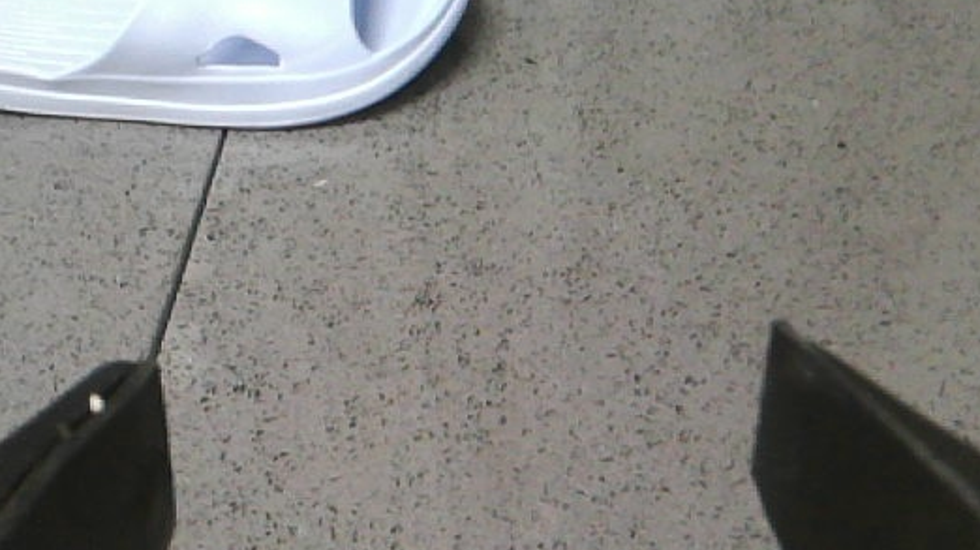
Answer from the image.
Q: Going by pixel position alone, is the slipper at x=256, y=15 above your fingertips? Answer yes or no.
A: Yes.
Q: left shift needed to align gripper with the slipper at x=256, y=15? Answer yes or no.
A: Yes
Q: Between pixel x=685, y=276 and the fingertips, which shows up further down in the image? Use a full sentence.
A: In the image, the fingertips appear further down.
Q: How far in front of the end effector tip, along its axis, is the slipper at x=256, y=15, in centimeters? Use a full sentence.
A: Along the tool axis, the slipper at x=256, y=15 sits beyond the tool tip by 25.7 cm.
